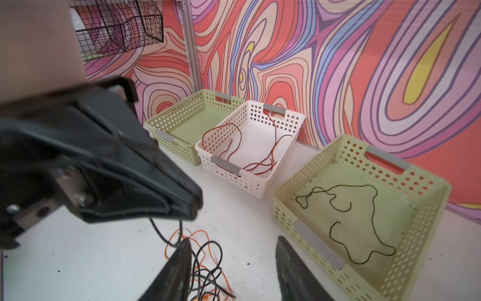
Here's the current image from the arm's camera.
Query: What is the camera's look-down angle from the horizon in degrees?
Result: 41°.
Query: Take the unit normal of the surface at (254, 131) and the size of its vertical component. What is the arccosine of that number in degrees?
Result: 2°.
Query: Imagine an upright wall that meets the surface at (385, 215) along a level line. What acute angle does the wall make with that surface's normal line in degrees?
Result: 1°.
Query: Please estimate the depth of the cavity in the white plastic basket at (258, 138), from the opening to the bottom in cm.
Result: 8.0 centimeters.
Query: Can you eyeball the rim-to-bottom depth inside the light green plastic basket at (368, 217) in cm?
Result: 8.0 centimeters.
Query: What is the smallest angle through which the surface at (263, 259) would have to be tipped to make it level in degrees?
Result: 0°.
